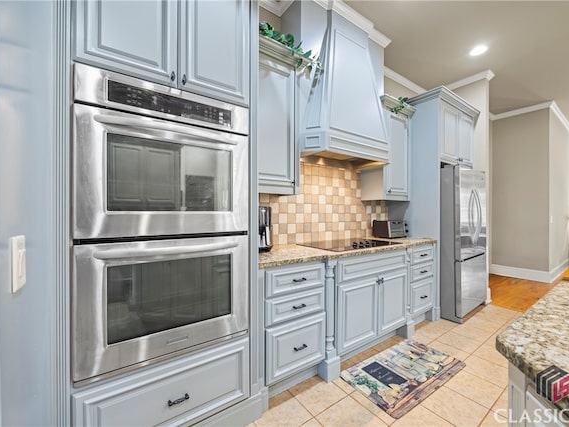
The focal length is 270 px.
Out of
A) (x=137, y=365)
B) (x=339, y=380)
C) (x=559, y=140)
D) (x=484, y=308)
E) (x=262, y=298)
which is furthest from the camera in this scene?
(x=559, y=140)

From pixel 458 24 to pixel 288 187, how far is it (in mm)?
2491

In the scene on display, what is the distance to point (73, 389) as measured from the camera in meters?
1.08

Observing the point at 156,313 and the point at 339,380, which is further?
the point at 339,380

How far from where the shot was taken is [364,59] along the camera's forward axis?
2518 millimetres

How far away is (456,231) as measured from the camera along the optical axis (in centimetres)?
279

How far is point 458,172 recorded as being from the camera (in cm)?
276

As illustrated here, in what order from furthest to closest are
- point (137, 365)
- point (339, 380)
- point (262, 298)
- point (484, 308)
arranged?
point (484, 308) > point (339, 380) > point (262, 298) > point (137, 365)

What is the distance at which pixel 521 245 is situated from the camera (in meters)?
4.68

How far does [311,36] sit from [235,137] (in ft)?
4.86

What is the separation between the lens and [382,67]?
2839 millimetres

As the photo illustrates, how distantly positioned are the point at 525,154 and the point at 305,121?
4897mm

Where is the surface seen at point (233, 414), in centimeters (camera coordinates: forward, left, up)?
(148, 27, -110)

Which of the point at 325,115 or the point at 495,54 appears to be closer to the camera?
the point at 325,115

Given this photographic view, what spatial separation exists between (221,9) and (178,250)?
1.26m

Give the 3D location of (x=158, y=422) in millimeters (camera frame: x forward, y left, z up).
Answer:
(1267, 578, -966)

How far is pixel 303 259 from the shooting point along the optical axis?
1761 millimetres

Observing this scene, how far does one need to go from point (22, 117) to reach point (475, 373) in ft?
9.49

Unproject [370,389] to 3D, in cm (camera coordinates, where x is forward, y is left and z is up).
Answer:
(181, -60, -121)

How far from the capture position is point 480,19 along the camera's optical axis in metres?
2.53

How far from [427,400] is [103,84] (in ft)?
8.08

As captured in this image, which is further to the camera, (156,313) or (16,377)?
(156,313)

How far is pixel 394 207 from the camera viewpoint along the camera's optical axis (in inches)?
132
